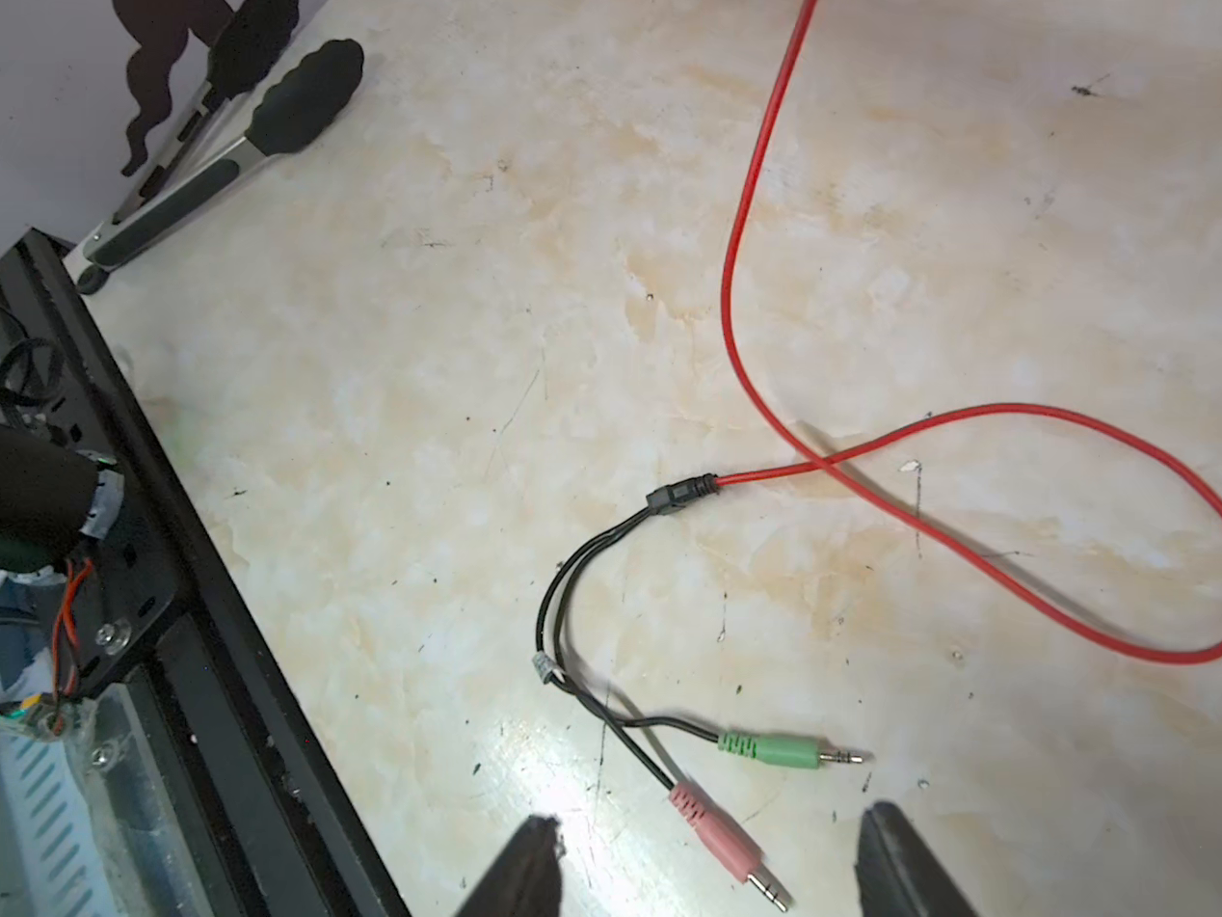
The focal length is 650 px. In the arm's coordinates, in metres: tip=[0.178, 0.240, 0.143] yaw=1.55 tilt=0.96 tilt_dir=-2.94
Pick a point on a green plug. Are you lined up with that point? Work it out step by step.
Green plug: at (801, 752)
Going straight down, the gripper lands at: (821, 826)
Error right in the picture ≈ -0.004 m
Error up in the picture ≈ 0.021 m
Picture right, in the arm's axes = (cos(yaw), sin(yaw)) = (cos(1.55), sin(1.55)) = (0.021, 1.000)
Picture up, in the arm's axes = (-sin(yaw), cos(yaw)) = (-1.000, 0.021)
Move = error right × picture right + error up × picture up = -0.004 × (0.021, 1.000) + 0.021 × (-1.000, 0.021) = (-0.021, -0.004) m
New position = tip + move = (0.178, 0.240) + (-0.021, -0.004) = (0.157, 0.236) m
Length of the move = √((-0.021)² + (-0.004)²) = 0.021 m
Lined up (within 0.02 m)? 0.021 ≥ 0.02, so no
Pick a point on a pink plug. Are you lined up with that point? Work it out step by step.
Pink plug: at (717, 832)
Going straight down, the gripper lands at: (821, 826)
Error right in the picture ≈ -0.034 m
Error up in the picture ≈ -0.002 m
Picture right, in the arm's axes = (cos(yaw), sin(yaw)) = (cos(1.55), sin(1.55)) = (0.021, 1.000)
Picture up, in the arm's axes = (-sin(yaw), cos(yaw)) = (-1.000, 0.021)
Move = error right × picture right + error up × picture up = -0.034 × (0.021, 1.000) + (-0.002) × (-1.000, 0.021) = (0.001, -0.034) m
New position = tip + move = (0.178, 0.240) + (0.001, -0.034) = (0.179, 0.206) m
Length of the move = √(0.001² + (-0.034)²) = 0.034 m
Lined up (within 0.02 m)? 0.034 ≥ 0.02, so no
